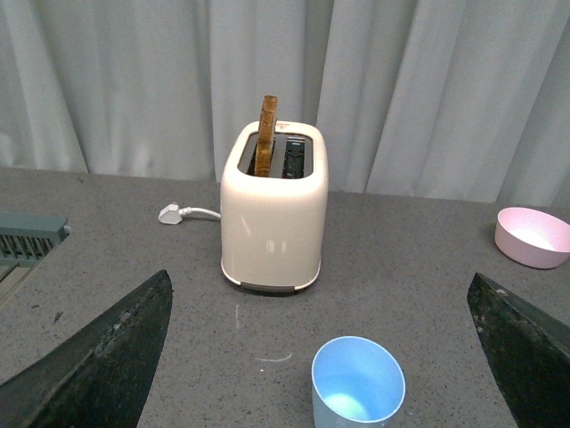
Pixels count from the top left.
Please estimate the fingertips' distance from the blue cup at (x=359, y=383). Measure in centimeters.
Distance is 29.6 centimeters.
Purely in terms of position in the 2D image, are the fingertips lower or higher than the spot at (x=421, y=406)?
The fingertips are higher in the 2D image.
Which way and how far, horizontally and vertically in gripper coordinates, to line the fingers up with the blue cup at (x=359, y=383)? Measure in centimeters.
Move the gripper 6.4 centimeters to the right and 25.0 centimeters down.
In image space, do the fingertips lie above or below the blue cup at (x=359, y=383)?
The fingertips appear above the blue cup at (x=359, y=383) in the image.
